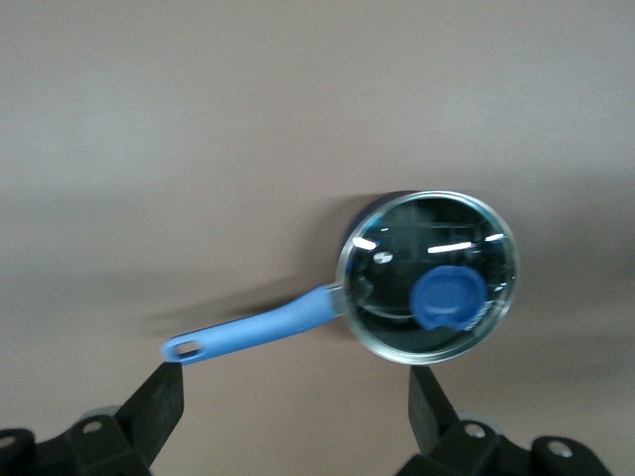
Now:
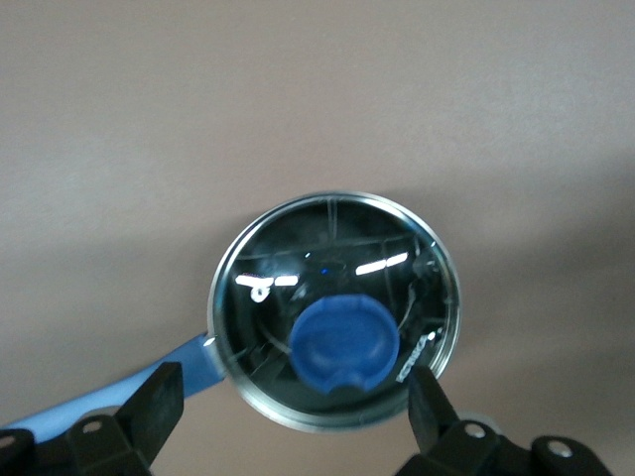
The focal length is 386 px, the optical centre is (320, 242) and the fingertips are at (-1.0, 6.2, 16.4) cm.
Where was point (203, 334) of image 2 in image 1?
[328, 283]
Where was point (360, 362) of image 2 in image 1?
[455, 312]
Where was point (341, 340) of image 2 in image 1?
[445, 296]
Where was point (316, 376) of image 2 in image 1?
[425, 318]
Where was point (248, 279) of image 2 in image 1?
[372, 246]
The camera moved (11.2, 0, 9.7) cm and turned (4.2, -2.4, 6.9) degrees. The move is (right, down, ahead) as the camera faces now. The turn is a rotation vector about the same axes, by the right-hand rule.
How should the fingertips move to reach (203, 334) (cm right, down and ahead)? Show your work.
In image 1: (328, 283)
Lens distortion: small
Corrected for the turn = (328, 283) rotated by (-4.2, 2.4, -6.9) degrees = (351, 310)
Disparity in x = 351 - 203 = 148 px
Pixels from centre = 351 - 320 = 31 px
Depth = (focal length · move right - pixels from centre · move ahead) / disparity = (386 · 11.2 - 31 · 9.7) / 148 = (4323.2 - 300.7) / 148 = 4022.5 / 148 = 27.2 cm
Right of the camera = (x - centre x) · depth / focal length = (203 - 320) · 27.2 / 386 = -8.2 cm
Down from the camera = (y - centre y) · depth / focal length = (334 - 242) · 27.2 / 386 = 6.5 cm
Offset = (right, down, depth) - fingertips = (-8.2, 6.5, 27.2) - (-1.0, 6.2, 16.4) = (-7.2, 0.3, 10.8) cm
Between the fingers? no
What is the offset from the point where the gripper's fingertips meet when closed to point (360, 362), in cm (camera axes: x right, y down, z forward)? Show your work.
In image 1: (455, 312)
Lens distortion: small
Corrected for the turn = (455, 312) rotated by (-4.2, 2.4, -6.9) degrees = (485, 325)
Disparity in x = 485 - 360 = 125 px
Pixels from centre = 485 - 320 = 165 px
Depth = (focal length · move right - pixels from centre · move ahead) / disparity = (386 · 11.2 - 165 · 9.7) / 125 = (4323.2 - 1600.5) / 125 = 2722.7 / 125 = 21.8 cm
Right of the camera = (x - centre x) · depth / focal length = (360 - 320) · 21.8 / 386 = 2.3 cm
Down from the camera = (y - centre y) · depth / focal length = (362 - 242) · 21.8 / 386 = 6.8 cm
Offset = (right, down, depth) - fingertips = (2.3, 6.8, 21.8) - (-1.0, 6.2, 16.4) = (3.3, 0.6, 5.4) cm
Between the fingers? no
